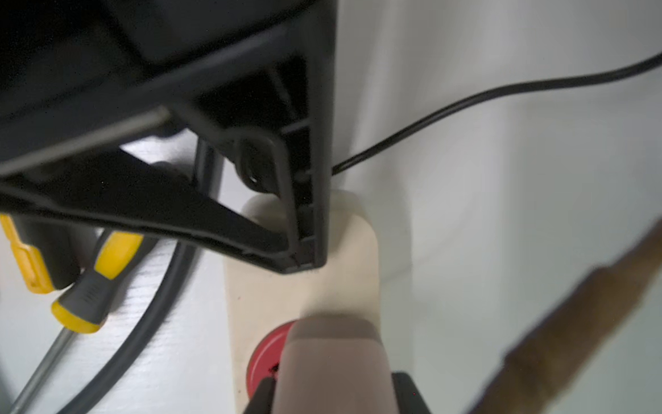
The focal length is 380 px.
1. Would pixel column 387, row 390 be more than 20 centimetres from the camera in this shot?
No
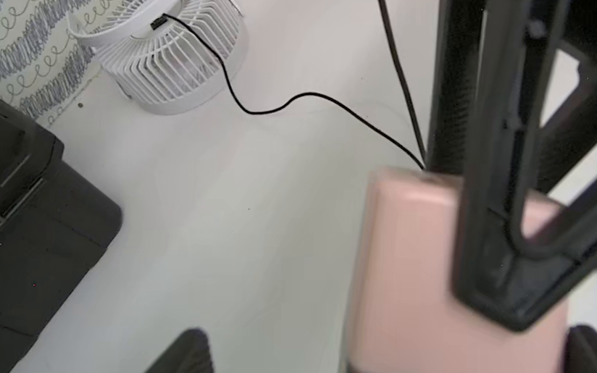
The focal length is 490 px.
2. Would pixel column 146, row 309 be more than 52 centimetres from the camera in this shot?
No
